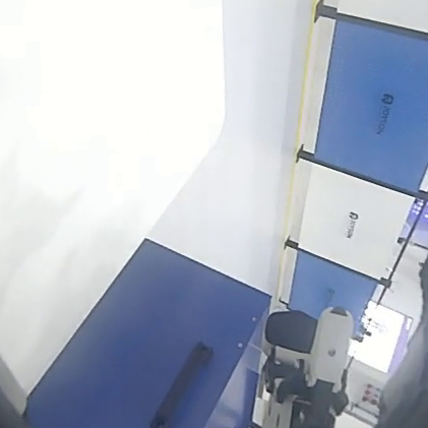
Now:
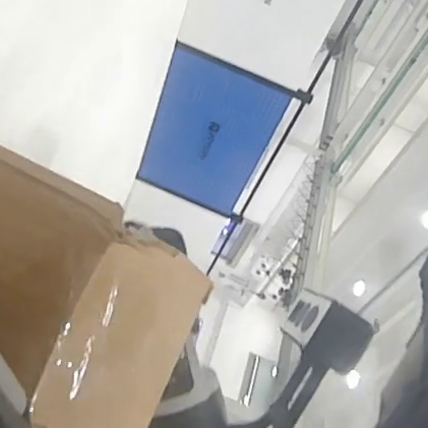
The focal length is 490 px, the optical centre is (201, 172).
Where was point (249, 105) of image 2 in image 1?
[425, 69]
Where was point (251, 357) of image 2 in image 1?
out of view
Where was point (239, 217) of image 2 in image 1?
out of view
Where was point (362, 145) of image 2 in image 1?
out of view
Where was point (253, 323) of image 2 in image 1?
out of view
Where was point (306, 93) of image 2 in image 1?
out of view
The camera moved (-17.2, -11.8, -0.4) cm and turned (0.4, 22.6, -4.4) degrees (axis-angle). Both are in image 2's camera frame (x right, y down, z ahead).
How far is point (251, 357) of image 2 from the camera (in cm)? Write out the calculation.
In image 1: out of view, so can't triangulate
Depth ≈ 656.2 cm
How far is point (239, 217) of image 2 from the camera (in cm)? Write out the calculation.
In image 1: out of view, so can't triangulate
Depth ≈ 461.2 cm
